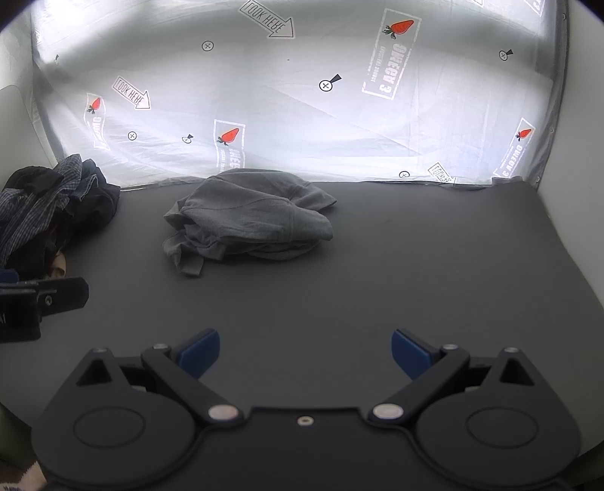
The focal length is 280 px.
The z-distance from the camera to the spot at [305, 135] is 0.627 meters.
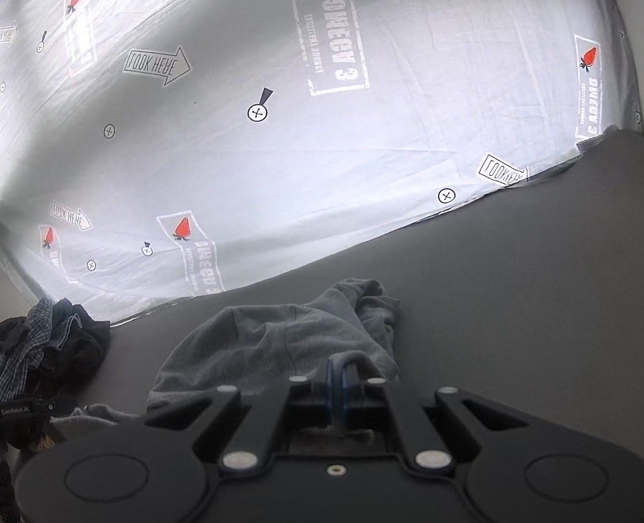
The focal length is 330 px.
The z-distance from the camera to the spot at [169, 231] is 0.588 meters.
